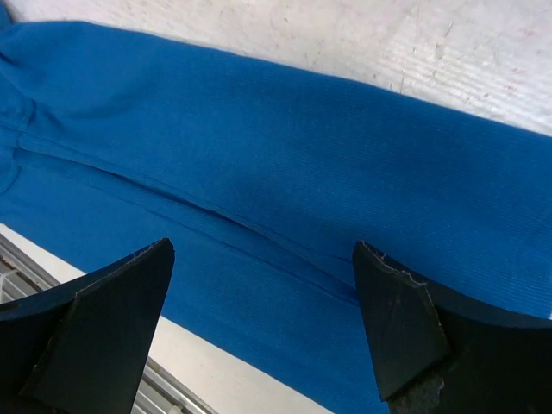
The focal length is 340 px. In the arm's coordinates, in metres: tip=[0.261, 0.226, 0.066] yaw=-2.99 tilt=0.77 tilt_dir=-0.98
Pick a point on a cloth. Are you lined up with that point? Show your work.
Cloth: pixel (141, 138)
Spot straight below the gripper: (294, 227)
Offset right in the picture ~ -0.104 m
Offset up in the picture ~ 0.048 m
Picture right, in the arm's axes = (cos(yaw), sin(yaw)) = (cos(-2.99), sin(-2.99)) = (-0.989, -0.151)
Picture up, in the arm's axes = (-sin(yaw), cos(yaw)) = (0.151, -0.989)
Move = offset right * picture right + offset up * picture up = -0.104 * (-0.989, -0.151) + 0.048 * (0.151, -0.989) = (0.110, -0.032) m
New position = tip + move = (0.261, 0.226) + (0.110, -0.032) = (0.371, 0.194) m
Distance to move = sqrt(0.110**2 + (-0.032)**2) = 0.115 m
Lined up (within 0.02 m)? 0.115 >= 0.02, so no
